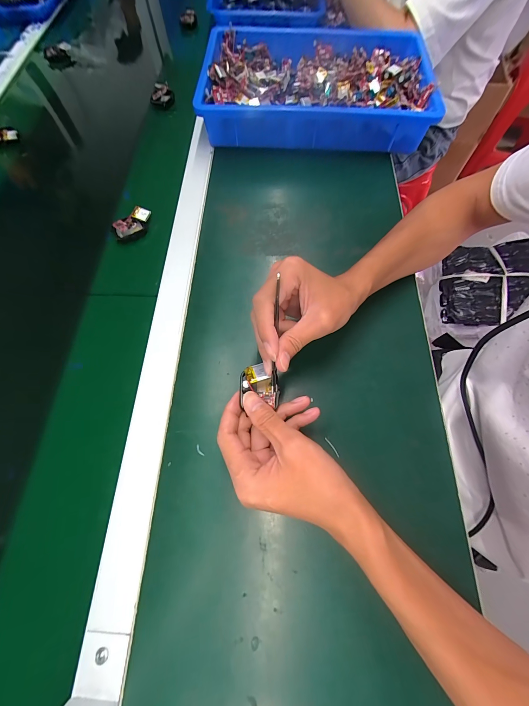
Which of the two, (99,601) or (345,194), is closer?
(99,601)

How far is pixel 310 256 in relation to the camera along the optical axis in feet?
1.220

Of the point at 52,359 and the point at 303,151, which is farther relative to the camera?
the point at 52,359

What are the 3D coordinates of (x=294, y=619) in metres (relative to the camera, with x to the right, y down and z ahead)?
(0.026, 0.230, 0.234)

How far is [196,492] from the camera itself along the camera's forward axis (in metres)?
0.271

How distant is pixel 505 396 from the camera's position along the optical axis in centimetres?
31.9

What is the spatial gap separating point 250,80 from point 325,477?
57.5cm

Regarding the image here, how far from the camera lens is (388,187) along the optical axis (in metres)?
0.406

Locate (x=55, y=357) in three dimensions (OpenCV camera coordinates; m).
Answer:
(-0.875, 0.017, 1.138)

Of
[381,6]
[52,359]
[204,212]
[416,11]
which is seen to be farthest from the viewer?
[52,359]

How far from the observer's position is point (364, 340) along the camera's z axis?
1.073 ft

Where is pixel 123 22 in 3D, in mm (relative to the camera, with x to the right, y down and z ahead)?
(-546, -1283, 1056)

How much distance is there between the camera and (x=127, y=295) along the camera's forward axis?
1.183 feet

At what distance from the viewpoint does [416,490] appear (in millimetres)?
266

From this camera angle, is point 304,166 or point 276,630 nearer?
point 276,630

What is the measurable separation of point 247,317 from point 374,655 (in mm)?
336

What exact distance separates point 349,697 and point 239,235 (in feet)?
1.607

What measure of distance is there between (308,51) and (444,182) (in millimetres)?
1004

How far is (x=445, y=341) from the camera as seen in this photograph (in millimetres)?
468

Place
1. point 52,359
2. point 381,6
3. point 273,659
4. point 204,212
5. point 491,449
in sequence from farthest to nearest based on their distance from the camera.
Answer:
point 52,359
point 381,6
point 204,212
point 491,449
point 273,659

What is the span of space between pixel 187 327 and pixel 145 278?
0.329ft

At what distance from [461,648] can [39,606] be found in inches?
14.36

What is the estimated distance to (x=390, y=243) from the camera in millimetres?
312
